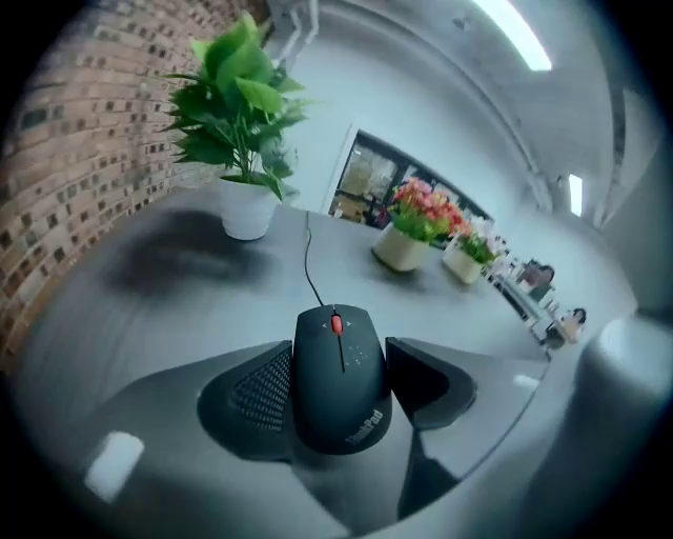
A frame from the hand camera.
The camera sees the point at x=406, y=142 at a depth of 169.3cm.
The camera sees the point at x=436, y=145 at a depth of 172.2cm.
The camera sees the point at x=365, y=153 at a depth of 187.9cm.
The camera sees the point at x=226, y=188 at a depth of 19.4cm.
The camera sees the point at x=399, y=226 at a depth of 32.6cm.
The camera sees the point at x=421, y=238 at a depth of 31.5cm.
